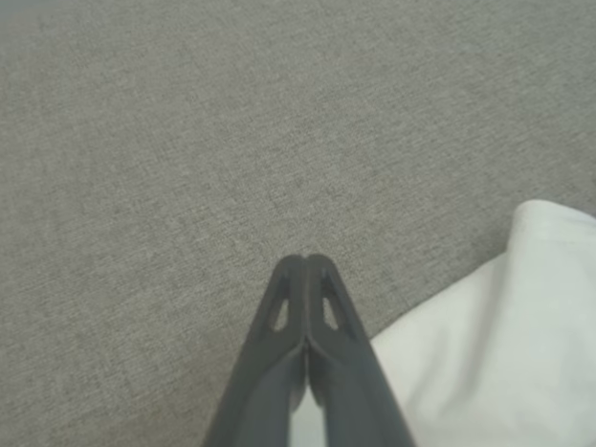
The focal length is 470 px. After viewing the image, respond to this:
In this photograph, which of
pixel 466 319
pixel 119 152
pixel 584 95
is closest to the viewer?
pixel 466 319

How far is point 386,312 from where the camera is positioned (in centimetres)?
15.8

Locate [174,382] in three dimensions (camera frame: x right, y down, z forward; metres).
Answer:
(-0.037, 0.048, 0.146)

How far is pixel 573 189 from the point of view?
18.5cm

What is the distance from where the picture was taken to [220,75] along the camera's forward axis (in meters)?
0.204

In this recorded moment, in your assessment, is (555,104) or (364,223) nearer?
(364,223)

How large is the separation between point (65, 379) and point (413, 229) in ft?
0.403

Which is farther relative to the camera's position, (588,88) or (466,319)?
(588,88)

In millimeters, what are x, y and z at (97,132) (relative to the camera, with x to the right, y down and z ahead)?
(-79, -36, 187)

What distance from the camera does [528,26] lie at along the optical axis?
0.229 meters

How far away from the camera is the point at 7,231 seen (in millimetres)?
166

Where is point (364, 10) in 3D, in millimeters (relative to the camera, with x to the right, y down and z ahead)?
(33, -106, 229)

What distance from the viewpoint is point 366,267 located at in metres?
0.164

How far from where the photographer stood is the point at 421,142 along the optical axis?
0.189 m

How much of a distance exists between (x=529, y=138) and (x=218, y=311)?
0.474 feet

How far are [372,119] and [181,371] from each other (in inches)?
4.73

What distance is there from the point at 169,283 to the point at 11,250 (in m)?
0.056

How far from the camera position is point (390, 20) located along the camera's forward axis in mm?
226

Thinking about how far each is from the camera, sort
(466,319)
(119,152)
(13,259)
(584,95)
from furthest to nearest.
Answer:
(584,95) > (119,152) > (13,259) > (466,319)

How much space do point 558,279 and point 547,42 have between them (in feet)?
0.485

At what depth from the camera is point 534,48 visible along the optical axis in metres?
0.222

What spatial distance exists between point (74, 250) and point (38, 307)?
0.021 metres

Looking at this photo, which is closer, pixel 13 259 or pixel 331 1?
pixel 13 259
